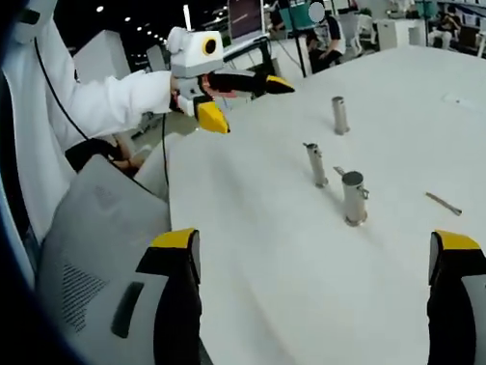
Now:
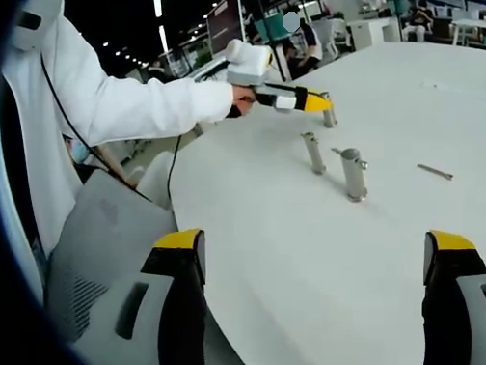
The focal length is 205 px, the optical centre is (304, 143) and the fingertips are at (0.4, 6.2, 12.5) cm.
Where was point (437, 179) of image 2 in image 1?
[444, 212]
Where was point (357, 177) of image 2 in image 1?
[357, 201]
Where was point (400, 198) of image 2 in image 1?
[401, 229]
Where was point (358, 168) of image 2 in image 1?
[359, 196]
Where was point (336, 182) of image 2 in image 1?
[336, 199]
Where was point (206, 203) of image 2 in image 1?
[203, 201]
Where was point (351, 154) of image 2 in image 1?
[354, 178]
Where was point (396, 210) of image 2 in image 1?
[394, 243]
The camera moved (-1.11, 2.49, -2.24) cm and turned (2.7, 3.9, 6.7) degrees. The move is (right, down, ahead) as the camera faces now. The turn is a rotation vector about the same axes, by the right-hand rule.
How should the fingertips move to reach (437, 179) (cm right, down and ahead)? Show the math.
Match in image 1: (444, 212)
Lens distortion: too large to triangulate
Depth ≈ 21.2 cm
Right of the camera ≈ 16.4 cm
Down from the camera ≈ 4.4 cm
Offset = (right, down, depth) - fingertips = (16.4, 4.4, 21.2) - (0.4, 6.2, 12.5) = (16.0, -1.8, 8.7) cm
If I closed now, would that point be between the fingertips? no
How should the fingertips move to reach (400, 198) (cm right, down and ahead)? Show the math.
Match in image 1: (401, 229)
Lens distortion: too large to triangulate
Depth ≈ 21.0 cm
Right of the camera ≈ 11.0 cm
Down from the camera ≈ 6.3 cm
Offset = (right, down, depth) - fingertips = (11.0, 6.3, 21.0) - (0.4, 6.2, 12.5) = (10.6, 0.1, 8.5) cm
If I closed now, would that point be between the fingertips? no
